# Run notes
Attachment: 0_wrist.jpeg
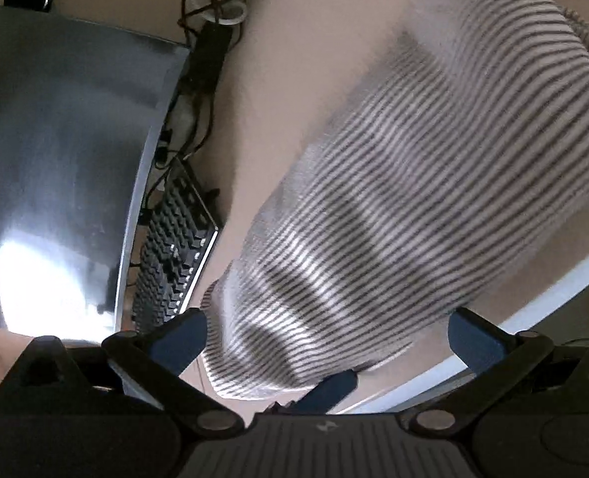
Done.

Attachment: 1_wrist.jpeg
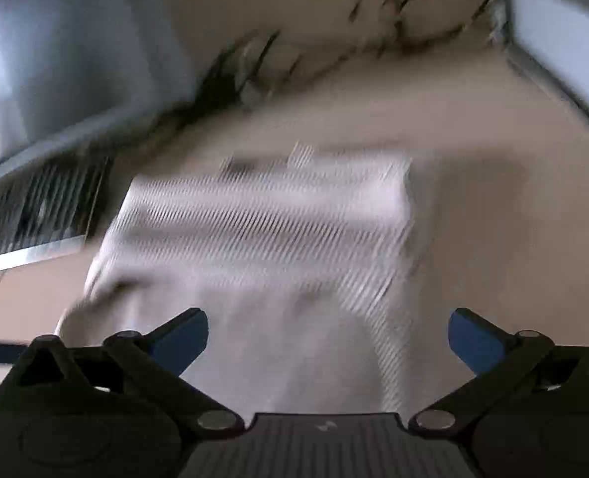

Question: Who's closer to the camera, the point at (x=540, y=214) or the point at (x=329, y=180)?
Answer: point at (x=540, y=214)

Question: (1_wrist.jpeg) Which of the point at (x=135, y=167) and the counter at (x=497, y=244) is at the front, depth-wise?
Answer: counter at (x=497, y=244)

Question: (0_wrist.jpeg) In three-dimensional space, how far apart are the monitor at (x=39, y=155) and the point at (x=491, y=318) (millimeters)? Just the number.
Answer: 499

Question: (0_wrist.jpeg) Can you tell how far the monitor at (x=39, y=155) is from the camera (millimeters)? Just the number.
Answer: 386

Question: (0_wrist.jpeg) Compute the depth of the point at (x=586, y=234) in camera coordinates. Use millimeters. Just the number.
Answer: 107

